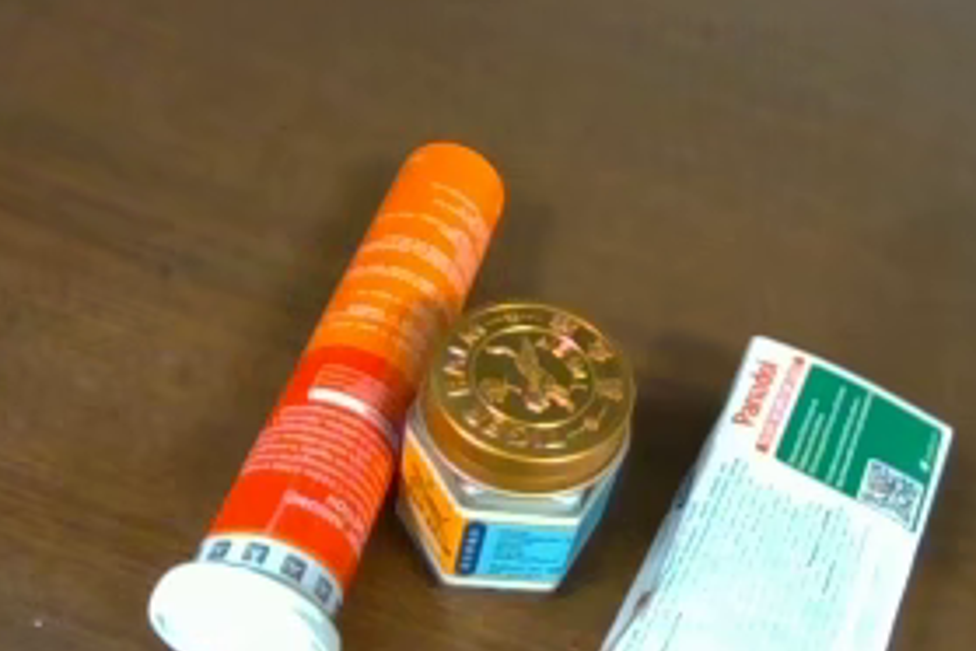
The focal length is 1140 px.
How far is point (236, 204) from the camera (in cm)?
29.3
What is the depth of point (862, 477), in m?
0.243
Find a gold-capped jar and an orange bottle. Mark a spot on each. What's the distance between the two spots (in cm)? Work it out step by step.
Gold-capped jar: at (519, 435), depth ≈ 20.4 cm
Orange bottle: at (246, 600), depth ≈ 19.7 cm
Gap in the image plane ≈ 5.5 cm
Depth gap = 20.4 − 19.7 = 0.7 cm
Distance = √(gap in the image plane² + depth gap²) = √(5.5² + 0.7²) = 5.5 cm
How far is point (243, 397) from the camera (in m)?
0.257
